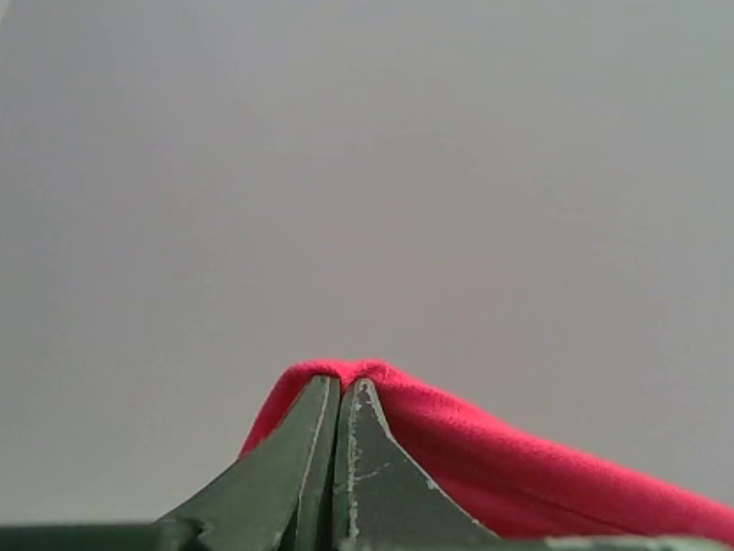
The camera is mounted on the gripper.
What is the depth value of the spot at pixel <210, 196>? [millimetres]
690 mm.
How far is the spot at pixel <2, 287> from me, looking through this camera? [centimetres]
70.2 cm.
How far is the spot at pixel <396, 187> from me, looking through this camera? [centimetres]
70.4 cm.
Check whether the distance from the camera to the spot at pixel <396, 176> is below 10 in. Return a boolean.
False
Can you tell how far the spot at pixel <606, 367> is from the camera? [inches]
31.3 in.
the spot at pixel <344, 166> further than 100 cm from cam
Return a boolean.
False
